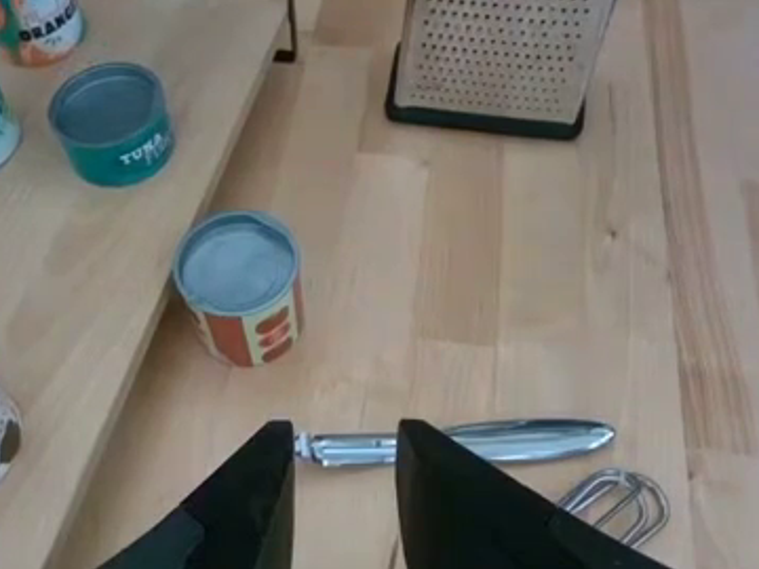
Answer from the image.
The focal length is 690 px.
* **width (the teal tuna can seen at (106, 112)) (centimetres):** 5.9
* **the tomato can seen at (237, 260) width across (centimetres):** 6.0
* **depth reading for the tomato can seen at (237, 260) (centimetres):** 35.2
